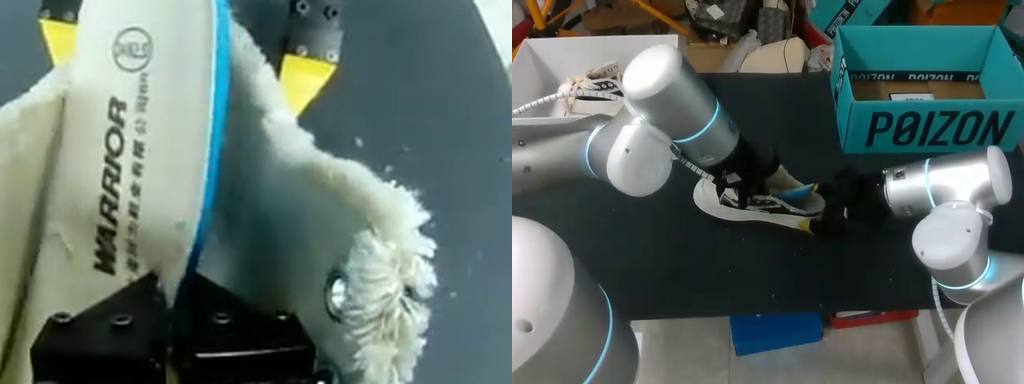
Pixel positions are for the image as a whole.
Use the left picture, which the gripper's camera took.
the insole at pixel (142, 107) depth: 100 millimetres
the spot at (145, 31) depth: 97 millimetres
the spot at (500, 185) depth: 198 millimetres
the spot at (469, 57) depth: 219 millimetres
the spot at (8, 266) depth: 96 millimetres
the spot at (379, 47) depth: 213 millimetres
